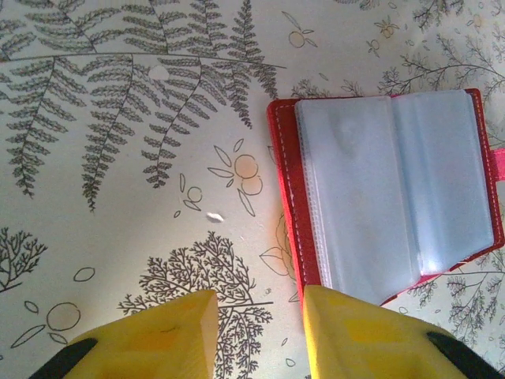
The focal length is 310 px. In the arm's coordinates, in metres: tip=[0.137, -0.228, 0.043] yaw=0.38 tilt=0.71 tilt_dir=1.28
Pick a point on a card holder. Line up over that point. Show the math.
Card holder: at (387, 178)
Where the gripper would land: (224, 284)
Gap right in the image ~ 0.079 m
Gap up in the image ~ 0.044 m
Image right, in the arm's axes = (cos(yaw), sin(yaw)) = (cos(0.38), sin(0.38)) = (0.929, 0.371)
Image up, in the arm's axes = (-sin(yaw), cos(yaw)) = (-0.371, 0.929)
Move = gap right * image right + gap up * image up = 0.079 * (0.929, 0.371) + 0.044 * (-0.371, 0.929) = (0.057, 0.070) m
Target = tip + move = (0.137, -0.228) + (0.057, 0.070) = (0.194, -0.158) m
Length of the move = sqrt(0.057**2 + 0.070**2) = 0.090 m
Already lined up (within 0.02 m)? 0.090 >= 0.02, so no
